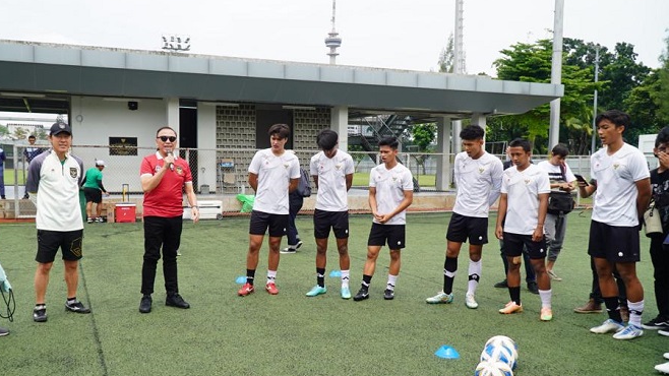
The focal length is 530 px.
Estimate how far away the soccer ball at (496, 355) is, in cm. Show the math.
Endpoints: (482, 349), (517, 358)
Physical size ≈ 27.1 cm
Size in the image = √((517 − 482)² + (358 − 349)²) = 36 px
Distance = focal length × physical size / size in the image = 530 × 27.1 / 36 = 399.0 cm
